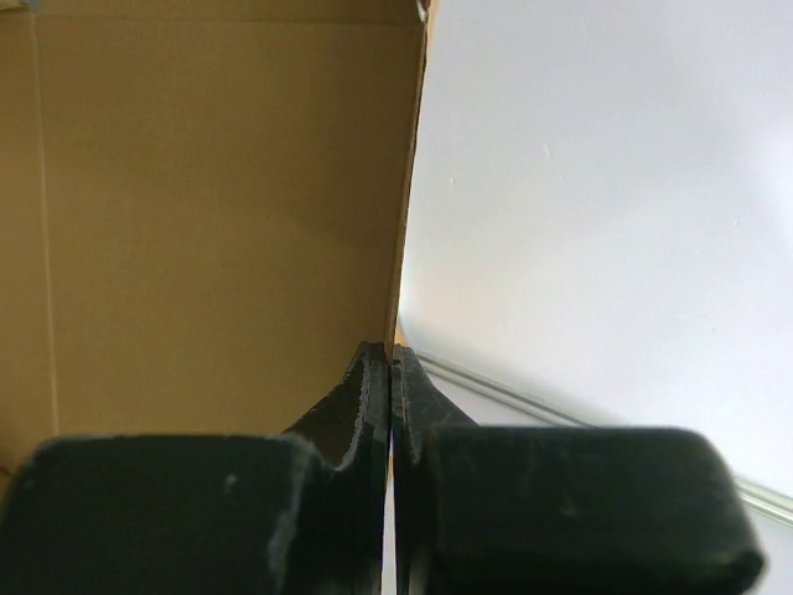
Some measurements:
(1) How far must the arm move sideways so the gripper is aligned with the box at column 207, row 154? In cm, please. Tell me briefly.
Solution: 6.9 cm left, more or less.
(2) How far is the box at column 207, row 154 from where the picture was taken? In cm, please. Answer in a sentence.
Solution: Its depth is about 18.5 cm.
